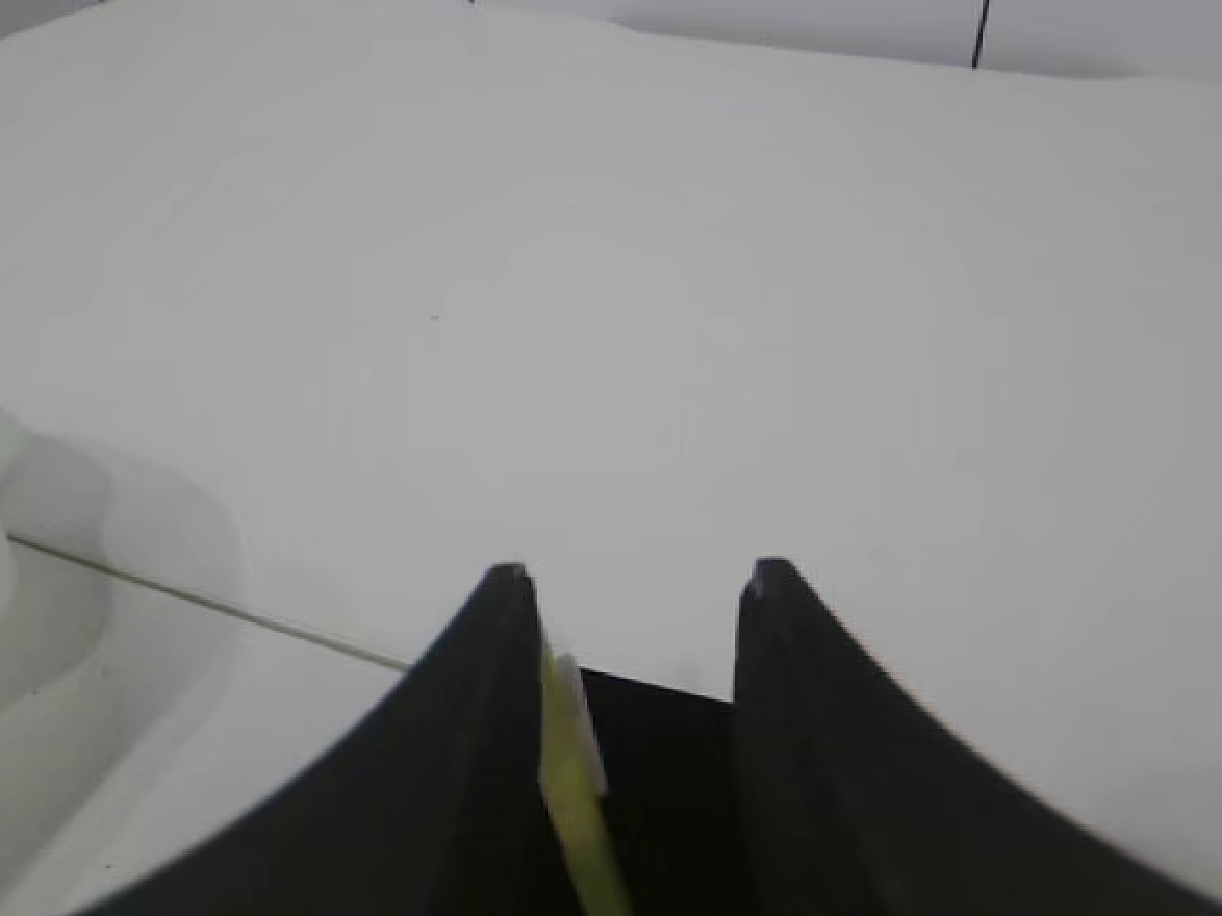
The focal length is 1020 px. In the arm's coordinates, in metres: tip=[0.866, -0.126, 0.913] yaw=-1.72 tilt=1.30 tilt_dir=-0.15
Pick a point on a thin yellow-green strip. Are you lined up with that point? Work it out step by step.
Thin yellow-green strip: at (577, 771)
Where the gripper would land, going straight down: (630, 891)
Gap right in the image ≈ -0.009 m
Gap up in the image ≈ 0.010 m
Image right, in the arm's axes = (cos(yaw), sin(yaw)) = (cos(-1.72), sin(-1.72)) = (-0.149, -0.989)
Image up, in the arm's axes = (-sin(yaw), cos(yaw)) = (0.989, -0.149)
Move = gap right × image right + gap up × image up = -0.009 × (-0.149, -0.989) + 0.010 × (0.989, -0.149) = (0.011, 0.007) m
New position = tip + move = (0.866, -0.126) + (0.011, 0.007) = (0.877, -0.119) m
Distance to move = √(0.011² + 0.007²) = 0.013 m
Lined up (within 0.02 m)? 0.013 < 0.02, so yes
